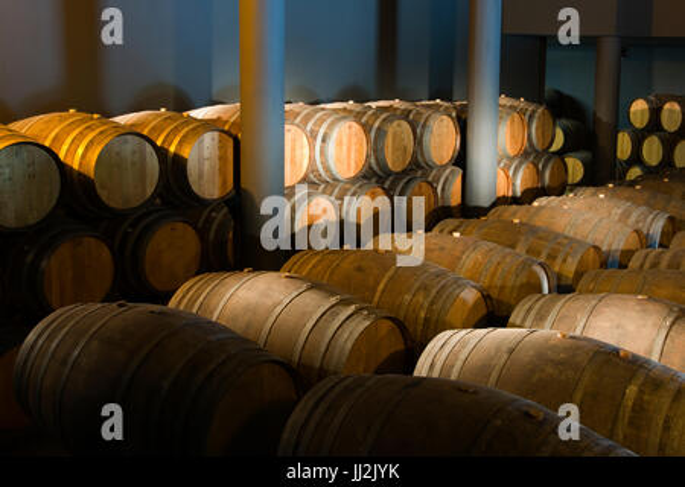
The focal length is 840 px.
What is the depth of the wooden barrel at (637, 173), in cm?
1303.9
